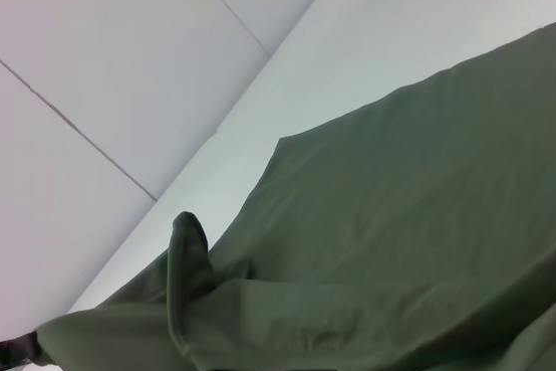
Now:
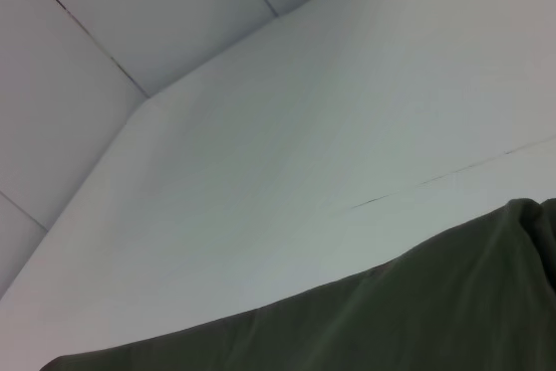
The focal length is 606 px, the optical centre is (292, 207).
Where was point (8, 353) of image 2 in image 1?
[248, 133]
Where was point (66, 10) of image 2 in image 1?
out of view
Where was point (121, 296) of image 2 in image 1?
[349, 77]
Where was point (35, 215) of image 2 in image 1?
[262, 41]
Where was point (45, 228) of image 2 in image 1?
[269, 53]
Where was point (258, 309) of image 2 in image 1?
[484, 51]
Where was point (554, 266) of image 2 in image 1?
out of view
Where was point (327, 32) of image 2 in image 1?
out of view
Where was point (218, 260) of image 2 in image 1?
[442, 33]
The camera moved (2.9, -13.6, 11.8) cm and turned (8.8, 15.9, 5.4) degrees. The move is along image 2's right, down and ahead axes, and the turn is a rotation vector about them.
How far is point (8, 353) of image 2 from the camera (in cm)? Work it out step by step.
Match in image 1: (248, 133)
Lens distortion: small
Without the rotation = (248, 133) rotated by (-8.8, -15.9, -5.4) degrees = (69, 238)
Parallax in y = 238 - 353 = -115 px
Pixels from centre = 238 - 207 = 31 px
Depth = (focal length × move down - pixels from centre × move ahead) / parallax = (606 × (-13.6) - 31 × 11.8) / (-115) = (-8241.6 - 365.8) / (-115) = -8607.4 / (-115) = 74.8 cm
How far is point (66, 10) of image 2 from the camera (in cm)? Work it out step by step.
Match in image 1: out of view, so can't triangulate
Depth ≈ 118.2 cm
